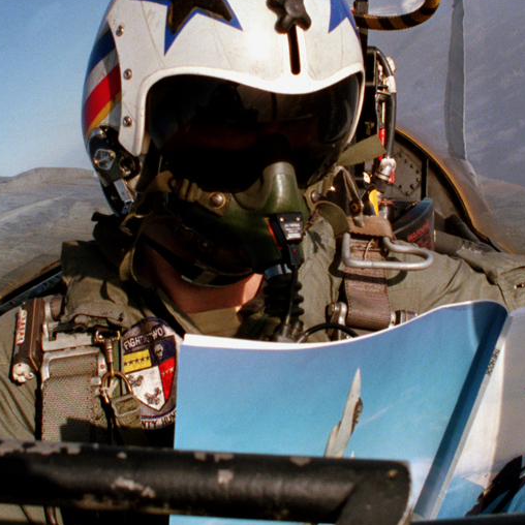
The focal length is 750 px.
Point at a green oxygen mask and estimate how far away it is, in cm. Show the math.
Location: (242, 223)
Edge pixels: (179, 227), (307, 219)
Span in the image = √((307 - 179)² + (227 - 219)²) = 128 px
Physical span ≈ 11.3 cm
Distance from the camera = focal length · physical span / span in the image = 750 · 11.3 / 128 = 66.2 cm
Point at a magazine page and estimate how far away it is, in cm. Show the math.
Location: (334, 405)
Edge pixels: (176, 446), (490, 356)
Span in the image = √((490 - 176)² + (446 - 356)²) = 327 px
Physical span ≈ 19.9 cm
Distance from the camera = focal length · physical span / span in the image = 750 · 19.9 / 327 = 45.6 cm
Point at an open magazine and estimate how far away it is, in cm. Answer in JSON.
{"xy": [427, 396], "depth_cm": 49.0}
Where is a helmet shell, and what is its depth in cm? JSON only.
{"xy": [216, 28], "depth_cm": 65.2}
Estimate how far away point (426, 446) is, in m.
0.498
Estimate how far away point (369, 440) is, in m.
0.471
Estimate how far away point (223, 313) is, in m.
0.748
